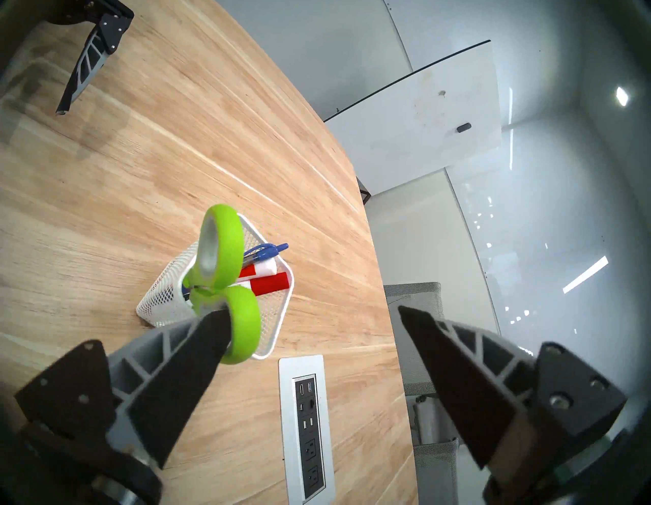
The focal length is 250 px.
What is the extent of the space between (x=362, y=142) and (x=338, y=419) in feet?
7.190

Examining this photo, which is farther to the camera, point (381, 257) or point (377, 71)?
point (381, 257)

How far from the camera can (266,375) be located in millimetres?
319

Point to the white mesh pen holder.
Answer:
(159, 300)

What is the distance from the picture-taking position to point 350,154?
2312 millimetres

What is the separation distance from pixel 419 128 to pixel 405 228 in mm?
1055

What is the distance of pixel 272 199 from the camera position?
0.457m

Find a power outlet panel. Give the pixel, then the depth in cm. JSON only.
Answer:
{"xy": [306, 416], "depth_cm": 35.6}

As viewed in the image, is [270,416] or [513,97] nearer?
[270,416]

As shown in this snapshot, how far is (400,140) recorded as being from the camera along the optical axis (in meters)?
2.185

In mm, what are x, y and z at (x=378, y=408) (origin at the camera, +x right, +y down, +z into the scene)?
(139, 403, 575)

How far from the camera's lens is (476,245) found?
228.5 cm

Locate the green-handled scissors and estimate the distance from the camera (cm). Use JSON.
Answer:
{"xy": [232, 240], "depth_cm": 12.2}

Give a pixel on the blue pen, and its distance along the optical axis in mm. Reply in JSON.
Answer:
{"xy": [268, 250], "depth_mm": 222}

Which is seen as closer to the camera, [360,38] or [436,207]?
[360,38]

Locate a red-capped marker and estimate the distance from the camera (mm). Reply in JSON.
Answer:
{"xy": [269, 281], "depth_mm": 234}

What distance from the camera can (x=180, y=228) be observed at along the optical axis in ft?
0.911

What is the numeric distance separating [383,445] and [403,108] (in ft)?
7.016

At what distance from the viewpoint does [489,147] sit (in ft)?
7.496

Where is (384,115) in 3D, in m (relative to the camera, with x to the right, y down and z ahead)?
(0.507, -1.059, 1.939)

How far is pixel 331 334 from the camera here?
493mm

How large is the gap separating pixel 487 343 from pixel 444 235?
2.700 meters
